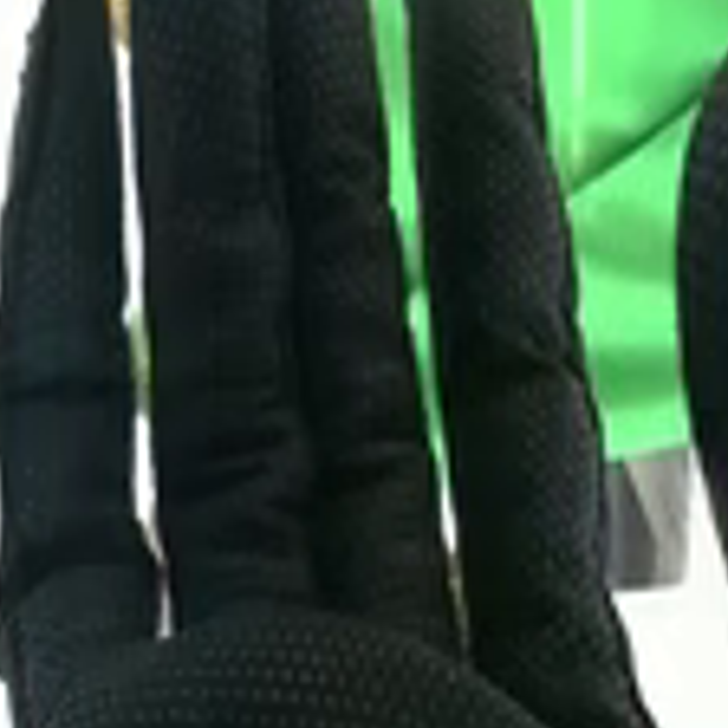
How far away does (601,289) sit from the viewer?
1.538 metres

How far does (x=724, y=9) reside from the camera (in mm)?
1366

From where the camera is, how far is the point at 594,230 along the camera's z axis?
1495 millimetres

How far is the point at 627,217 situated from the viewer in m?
1.490

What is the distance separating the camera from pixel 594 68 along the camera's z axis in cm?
137.9

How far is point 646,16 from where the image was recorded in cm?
135.9

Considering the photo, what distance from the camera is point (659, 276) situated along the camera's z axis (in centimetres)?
153.6

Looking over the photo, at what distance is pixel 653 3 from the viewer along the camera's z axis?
135.3 centimetres
